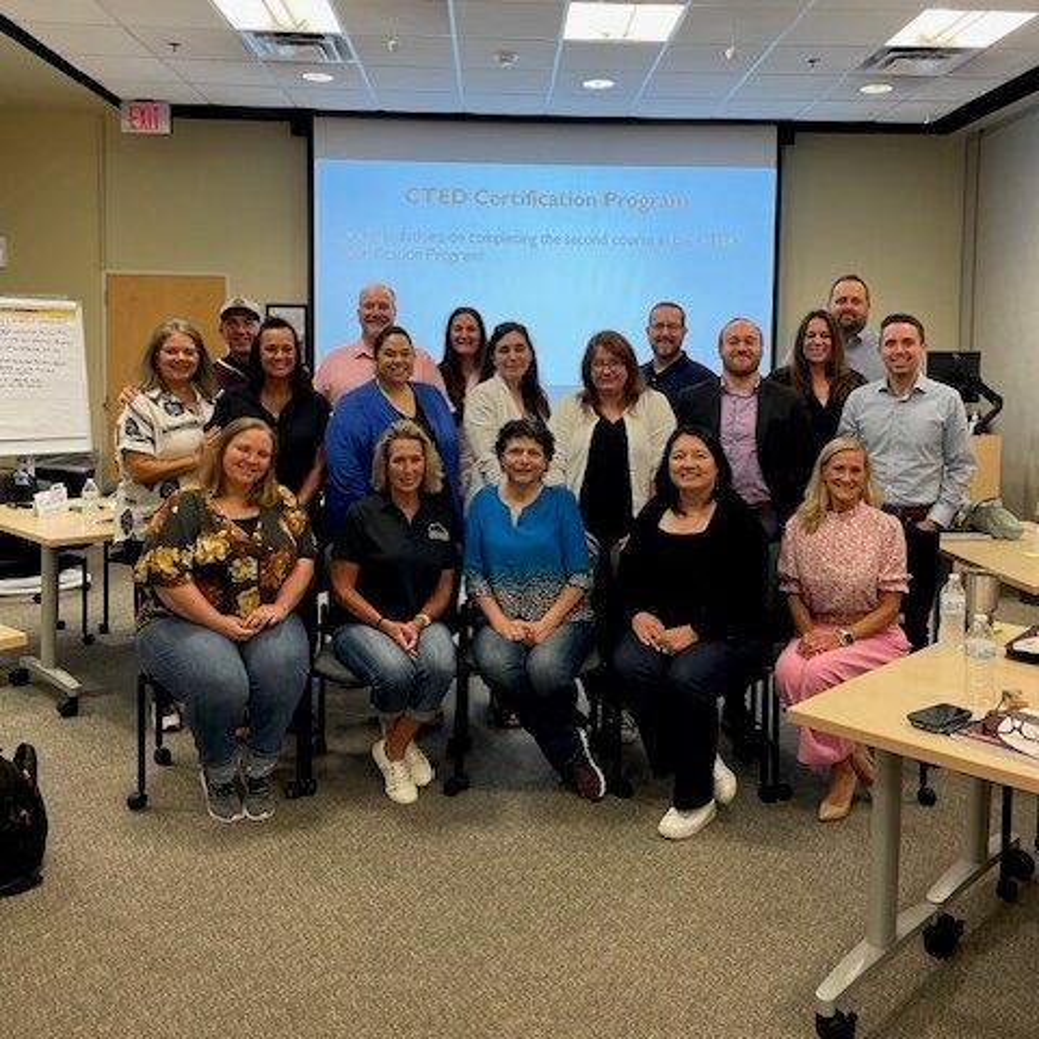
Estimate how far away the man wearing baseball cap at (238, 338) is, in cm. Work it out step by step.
Opposite edges: (240, 297), (232, 387)
Actual size ≈ 35.4 cm
Size in pixels = sqrt((240 - 232)^2 + (387 - 297)^2) = 90 px
Focal length ≈ 1080 px
Distance = focal length * actual size / size in pixels = 1080 * 35.4 / 90 = 424.8 cm
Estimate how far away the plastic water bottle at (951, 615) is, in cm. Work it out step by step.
Opposite edges: (955, 572), (950, 648)
Actual size ≈ 18.2 cm
Size in pixels = sqrt((955 - 950)^2 + (648 - 572)^2) = 76 px
Distance = focal length * actual size / size in pixels = 1080 * 18.2 / 76 = 258.6 cm
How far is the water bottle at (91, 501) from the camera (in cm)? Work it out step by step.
Opposite edges: (88, 477), (95, 524)
Actual size ≈ 20.3 cm
Size in pixels = sqrt((95 - 88)^2 + (524 - 477)^2) = 48 px
Distance = focal length * actual size / size in pixels = 1080 * 20.3 / 48 = 456.8 cm
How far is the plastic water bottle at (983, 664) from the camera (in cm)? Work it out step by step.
Opposite edges: (980, 613), (983, 713)
Actual size ≈ 21.4 cm
Size in pixels = sqrt((983 - 980)^2 + (713 - 613)^2) = 100 px
Distance = focal length * actual size / size in pixels = 1080 * 21.4 / 100 = 231.1 cm
